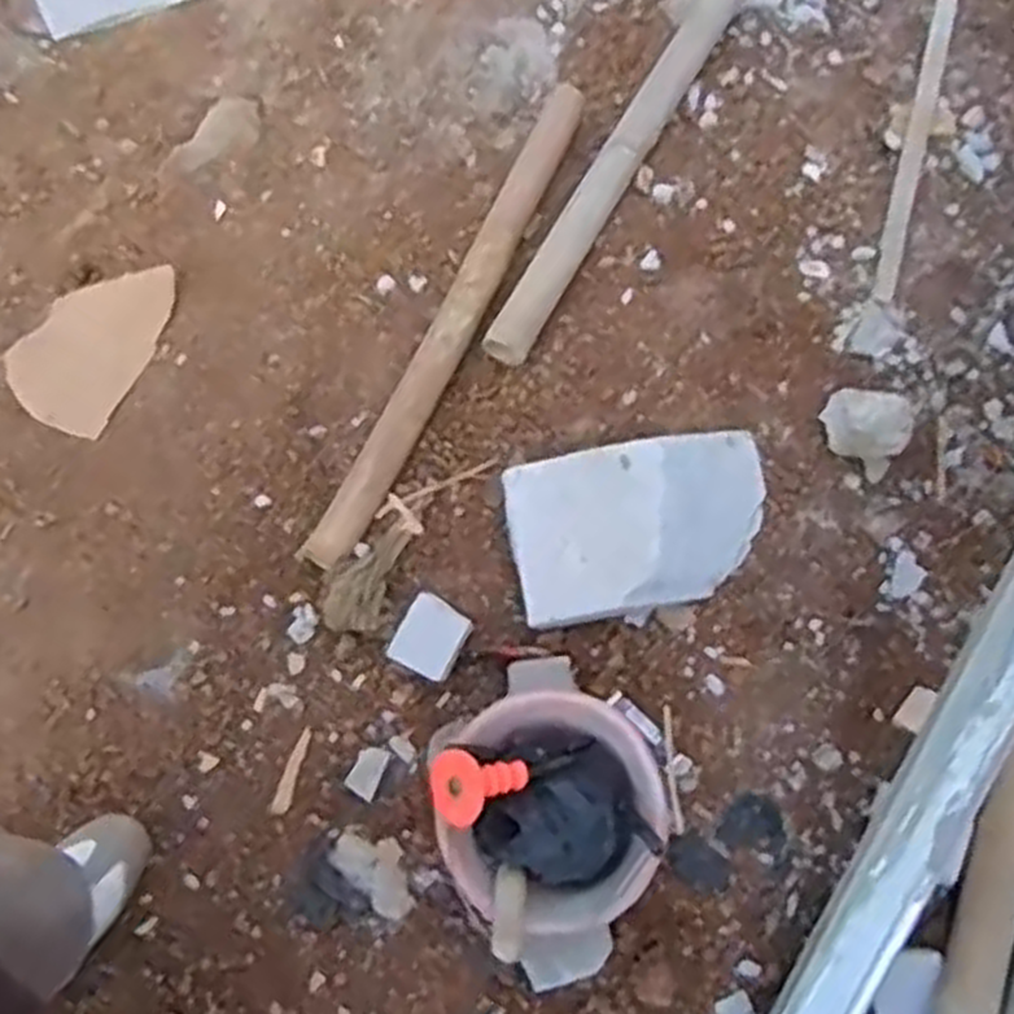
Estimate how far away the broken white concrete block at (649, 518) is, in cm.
129.8
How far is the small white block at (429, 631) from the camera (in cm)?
128.4
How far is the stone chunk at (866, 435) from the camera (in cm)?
134.8
